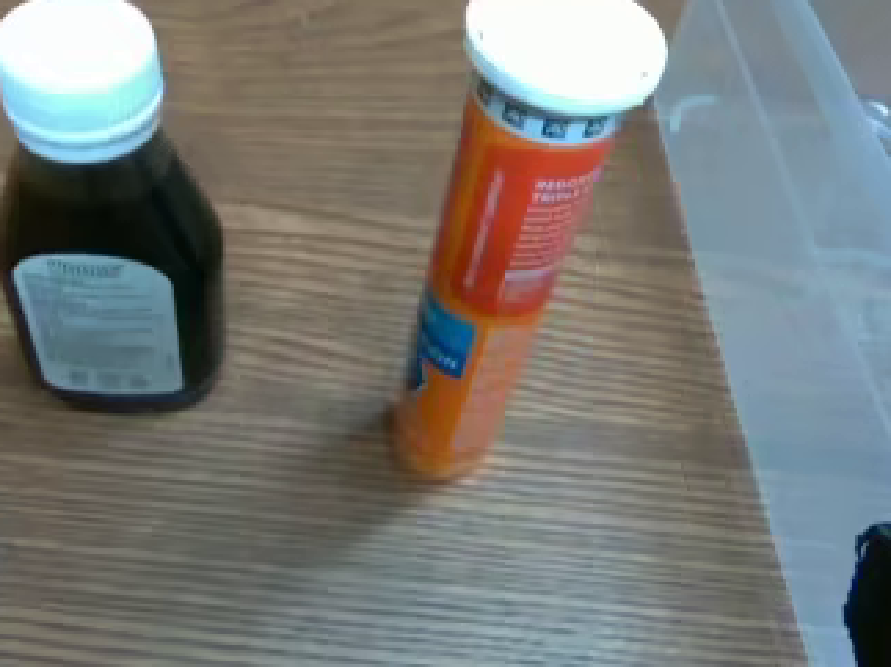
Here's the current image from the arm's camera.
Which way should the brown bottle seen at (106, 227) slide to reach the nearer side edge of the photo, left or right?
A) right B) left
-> B
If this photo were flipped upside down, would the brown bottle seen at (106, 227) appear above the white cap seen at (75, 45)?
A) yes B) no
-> A
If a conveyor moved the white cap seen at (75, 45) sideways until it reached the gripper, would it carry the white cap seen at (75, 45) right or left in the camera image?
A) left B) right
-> B
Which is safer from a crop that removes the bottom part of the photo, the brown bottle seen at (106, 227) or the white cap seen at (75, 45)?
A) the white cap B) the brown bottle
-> A
